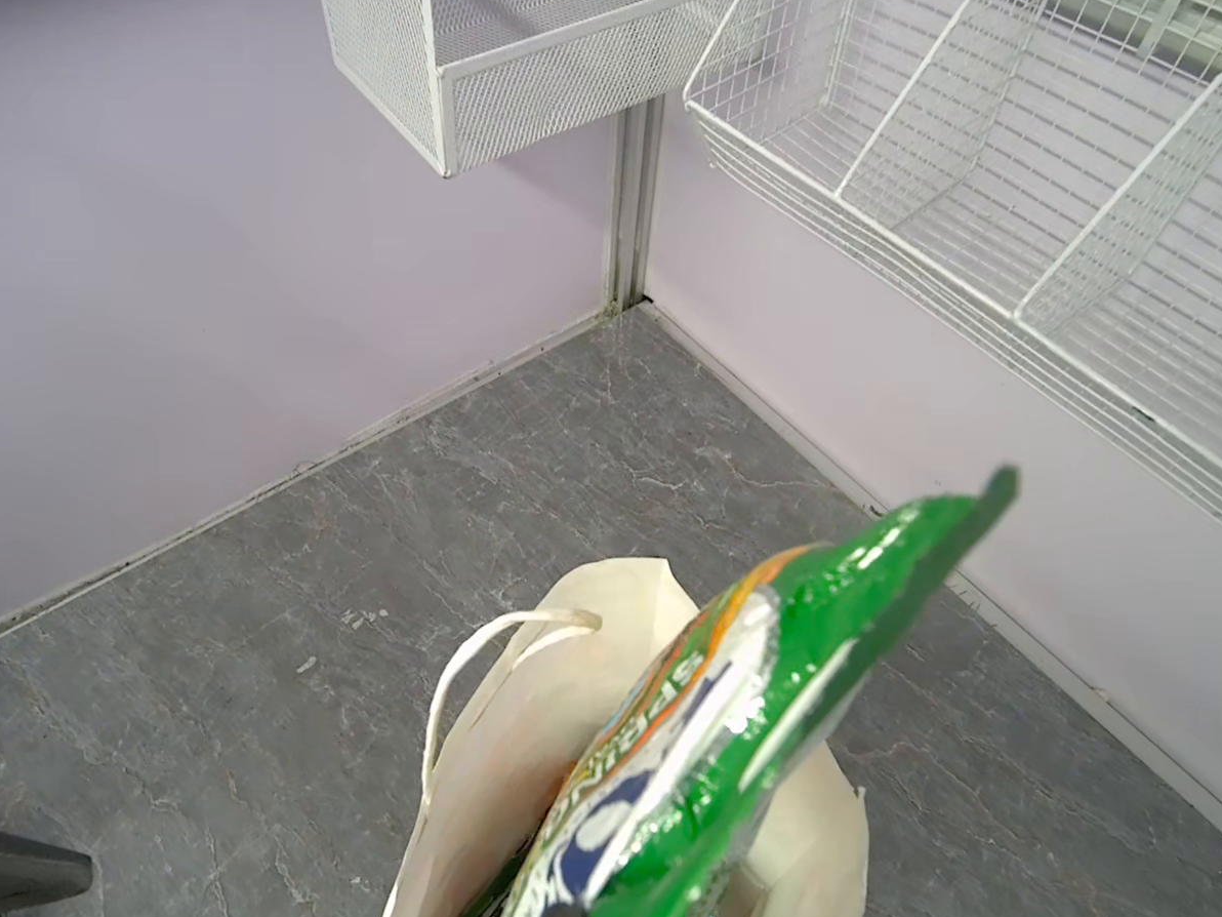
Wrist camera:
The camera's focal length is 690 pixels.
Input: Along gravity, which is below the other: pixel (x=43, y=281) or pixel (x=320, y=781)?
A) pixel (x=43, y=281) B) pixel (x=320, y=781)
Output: B
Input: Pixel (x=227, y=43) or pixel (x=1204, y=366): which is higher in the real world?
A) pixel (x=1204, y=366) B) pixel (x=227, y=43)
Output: B
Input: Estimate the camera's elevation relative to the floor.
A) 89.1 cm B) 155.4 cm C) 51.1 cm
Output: C
